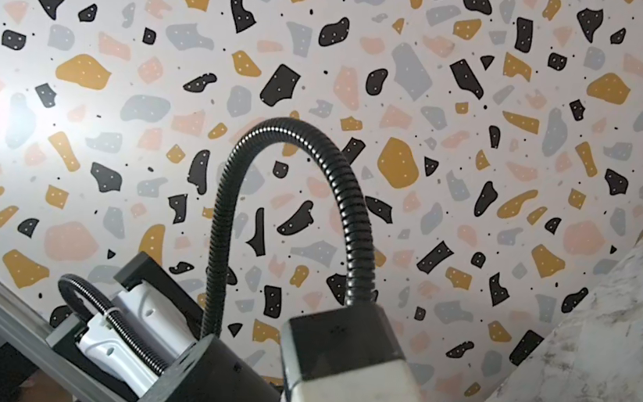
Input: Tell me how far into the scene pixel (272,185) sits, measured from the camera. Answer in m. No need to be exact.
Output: 0.76 metres
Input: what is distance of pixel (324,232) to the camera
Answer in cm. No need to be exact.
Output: 76 centimetres
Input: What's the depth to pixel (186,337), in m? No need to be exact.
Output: 0.46 metres
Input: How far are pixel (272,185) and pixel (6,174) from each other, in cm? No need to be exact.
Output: 33 centimetres
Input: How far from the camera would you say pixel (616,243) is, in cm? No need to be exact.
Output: 71 centimetres
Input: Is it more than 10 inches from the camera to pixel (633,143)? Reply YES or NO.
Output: YES
